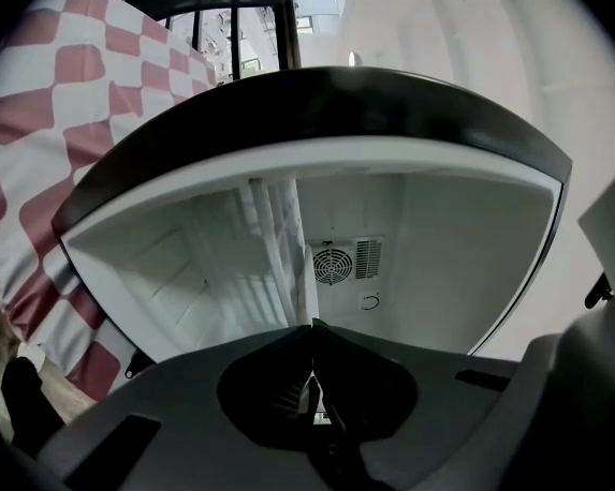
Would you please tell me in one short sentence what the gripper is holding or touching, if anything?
The gripper doesn't appear to be holding anything.
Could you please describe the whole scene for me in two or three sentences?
A wide-angle view past a dark gripper shows the white interior of what looks like an open fridge or freezer with a dark outer edge. Inside, there is a round fan vent beside a slotted grille on the back wall. A red and white checkered cloth is on the left, and a pale surface is on the right.
Order the round fan vent near (334, 264) and the spot at pixel (338, 199) by distance to the camera: which is closest?
The spot at pixel (338, 199), by the look of it.
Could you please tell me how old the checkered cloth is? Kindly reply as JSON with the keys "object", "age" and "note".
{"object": "checkered cloth", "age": null, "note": "The age can't be told from the photo."}
Which one's nearer, the spot at pixel (188, 243) or the spot at pixel (171, 308)?
The spot at pixel (171, 308) is closer.
